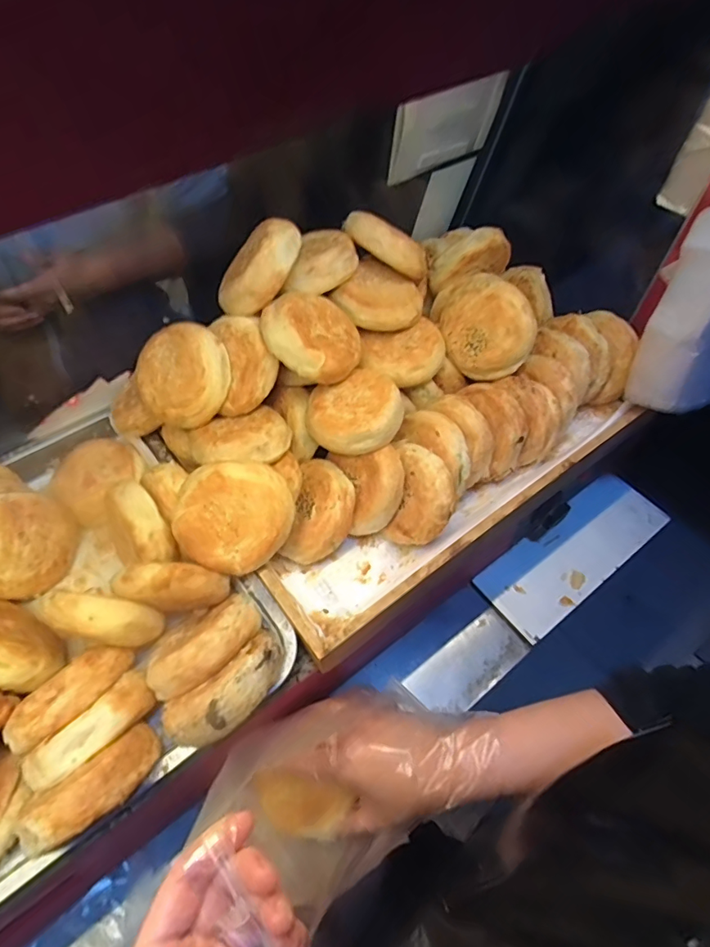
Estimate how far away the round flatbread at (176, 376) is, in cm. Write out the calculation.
Endpoints: (183, 322), (183, 429)
Real size ≈ 10.4 cm
Size in the image = 429 − 322 = 107 px
Focal length ≈ 490 px
Depth = focal length × real size ÷ size in the image = 490 × 10.4 ÷ 107 = 47.6 cm
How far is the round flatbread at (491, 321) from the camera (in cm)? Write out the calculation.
Endpoints: (466, 277), (508, 375)
Real size ≈ 11.7 cm
Size in the image = √((508 − 466)² + (375 − 277)²) = 107 px
Depth = focal length × real size ÷ size in the image = 490 × 11.7 ÷ 107 = 53.6 cm
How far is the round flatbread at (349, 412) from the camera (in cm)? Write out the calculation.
Endpoints: (306, 411), (404, 411)
Real size ≈ 9.9 cm
Size in the image = 404 − 306 = 98 px
Depth = focal length × real size ÷ size in the image = 490 × 9.9 ÷ 98 = 49.5 cm
